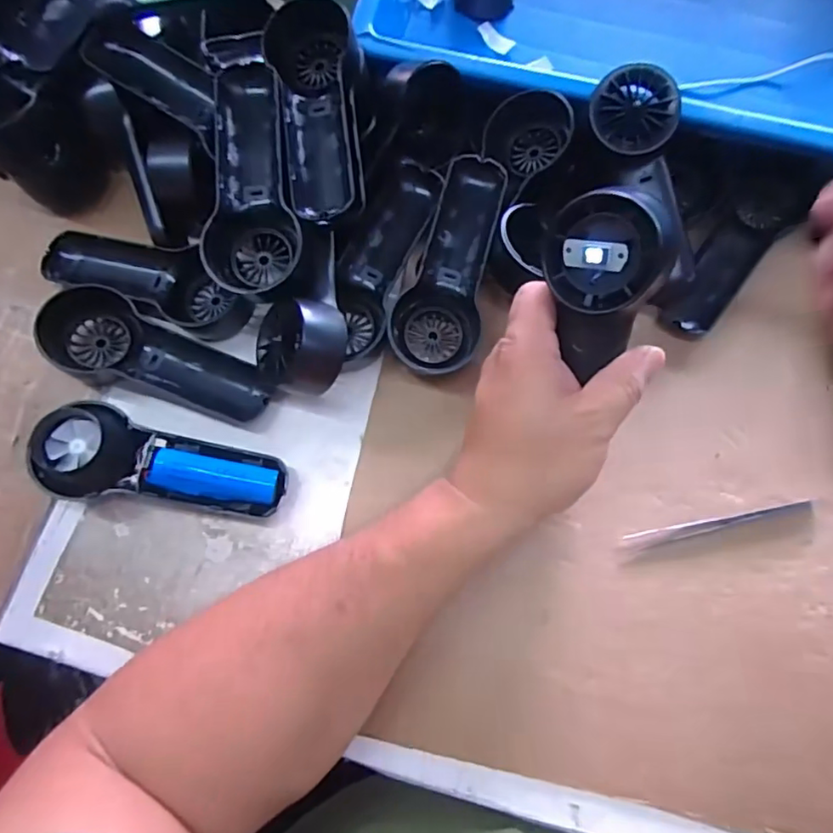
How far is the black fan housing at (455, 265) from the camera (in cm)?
38.1
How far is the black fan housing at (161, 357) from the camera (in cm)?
37.2
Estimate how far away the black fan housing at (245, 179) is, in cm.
35.5
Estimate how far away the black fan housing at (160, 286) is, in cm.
39.3
